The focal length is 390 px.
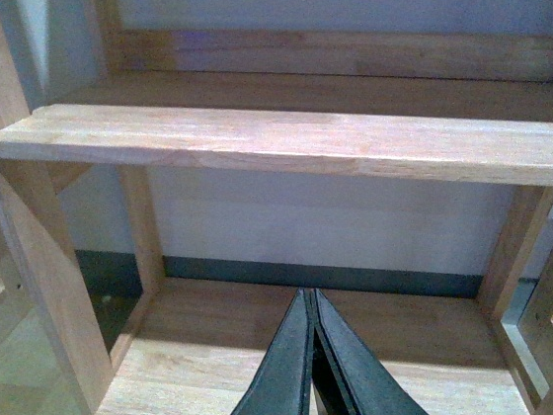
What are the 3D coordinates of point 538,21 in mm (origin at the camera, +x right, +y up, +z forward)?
(326, 232, 492)

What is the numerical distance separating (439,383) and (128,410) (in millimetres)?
454

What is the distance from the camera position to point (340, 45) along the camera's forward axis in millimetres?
495

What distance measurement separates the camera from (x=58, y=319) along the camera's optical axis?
1.404 feet

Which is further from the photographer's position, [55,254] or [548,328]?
[548,328]

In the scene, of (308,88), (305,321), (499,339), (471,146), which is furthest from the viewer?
(499,339)

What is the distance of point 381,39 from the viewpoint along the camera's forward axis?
0.487m

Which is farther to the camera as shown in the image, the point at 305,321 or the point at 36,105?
the point at 36,105

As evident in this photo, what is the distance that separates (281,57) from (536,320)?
0.618 meters

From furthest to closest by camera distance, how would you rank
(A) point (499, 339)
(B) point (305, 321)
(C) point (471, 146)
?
(A) point (499, 339) > (C) point (471, 146) > (B) point (305, 321)

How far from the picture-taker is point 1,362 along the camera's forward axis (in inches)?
27.82

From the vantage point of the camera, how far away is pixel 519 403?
0.560 m

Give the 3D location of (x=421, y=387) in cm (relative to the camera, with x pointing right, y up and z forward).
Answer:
(21.5, -26.8, 57.7)

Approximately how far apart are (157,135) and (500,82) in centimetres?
41.8

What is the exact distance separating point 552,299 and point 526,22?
0.437 m

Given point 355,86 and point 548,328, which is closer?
point 355,86

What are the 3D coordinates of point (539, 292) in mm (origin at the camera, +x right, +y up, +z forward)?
(452, -147, 668)

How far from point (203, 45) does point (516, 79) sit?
15.75 inches

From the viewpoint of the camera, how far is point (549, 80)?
1.613 feet

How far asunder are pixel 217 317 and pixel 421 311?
358mm

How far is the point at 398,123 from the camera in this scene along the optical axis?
357mm

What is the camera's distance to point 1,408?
0.640 meters

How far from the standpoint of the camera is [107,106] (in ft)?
1.290
